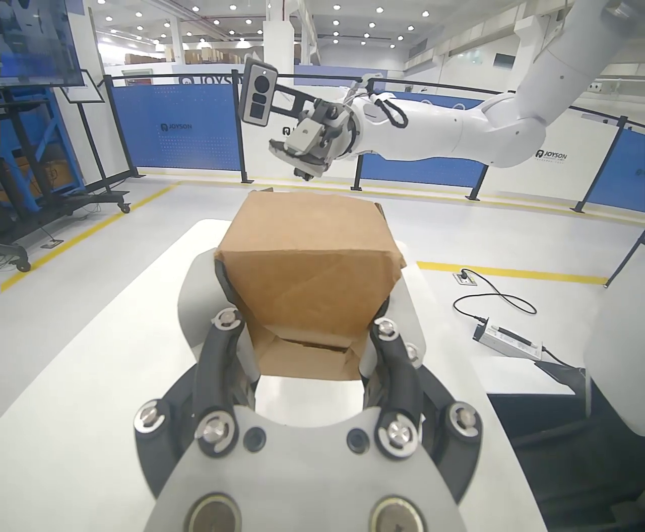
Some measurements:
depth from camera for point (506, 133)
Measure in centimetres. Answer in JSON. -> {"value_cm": 34.4}
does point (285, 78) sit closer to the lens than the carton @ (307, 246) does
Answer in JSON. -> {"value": false}
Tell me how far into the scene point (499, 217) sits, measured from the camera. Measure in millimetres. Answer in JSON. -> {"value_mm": 2411}
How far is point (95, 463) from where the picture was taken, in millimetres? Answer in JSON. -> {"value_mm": 215}
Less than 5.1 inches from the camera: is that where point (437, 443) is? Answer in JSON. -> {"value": true}
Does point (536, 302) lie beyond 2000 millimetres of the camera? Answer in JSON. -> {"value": false}
